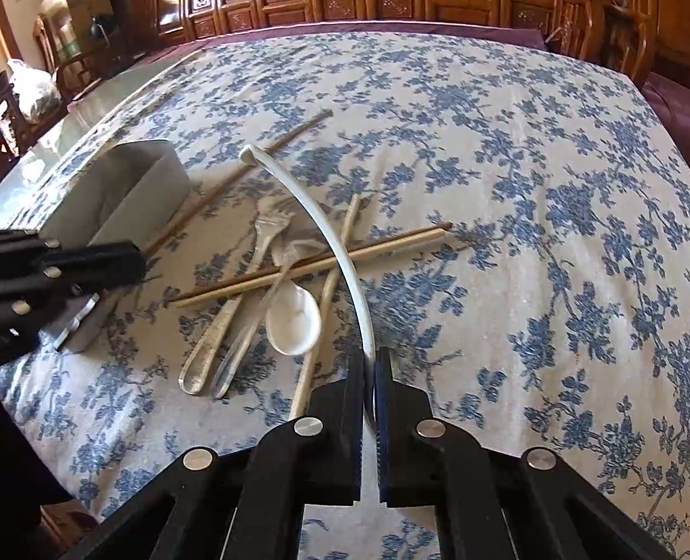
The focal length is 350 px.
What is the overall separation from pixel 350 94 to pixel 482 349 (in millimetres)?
354

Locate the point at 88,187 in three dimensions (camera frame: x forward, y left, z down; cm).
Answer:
(30.4, 28.5, -9.8)

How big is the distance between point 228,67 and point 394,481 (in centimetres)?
70.4

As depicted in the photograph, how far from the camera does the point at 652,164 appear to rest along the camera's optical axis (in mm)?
270

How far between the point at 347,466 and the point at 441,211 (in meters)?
0.224

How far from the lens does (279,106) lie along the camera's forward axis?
0.396m

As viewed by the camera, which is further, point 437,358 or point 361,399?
point 437,358

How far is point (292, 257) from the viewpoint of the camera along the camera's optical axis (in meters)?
0.246

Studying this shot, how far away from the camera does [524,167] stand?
0.281m

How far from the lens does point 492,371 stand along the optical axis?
0.184 m

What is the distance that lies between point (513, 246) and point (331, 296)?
13.3 centimetres

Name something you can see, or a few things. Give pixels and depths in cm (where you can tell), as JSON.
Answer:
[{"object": "metal spoon", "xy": [250, 332], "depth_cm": 22.1}, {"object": "blue floral cloth", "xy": [543, 228], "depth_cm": 23.7}, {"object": "metal fork", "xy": [230, 308], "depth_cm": 23.0}, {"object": "white ceramic spoon", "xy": [314, 211]}]

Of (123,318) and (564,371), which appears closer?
(564,371)

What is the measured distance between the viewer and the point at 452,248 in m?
0.239

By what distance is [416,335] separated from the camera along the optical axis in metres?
0.205

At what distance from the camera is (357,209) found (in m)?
0.270

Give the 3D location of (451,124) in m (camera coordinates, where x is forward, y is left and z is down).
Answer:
(0.334, -0.111, -0.164)
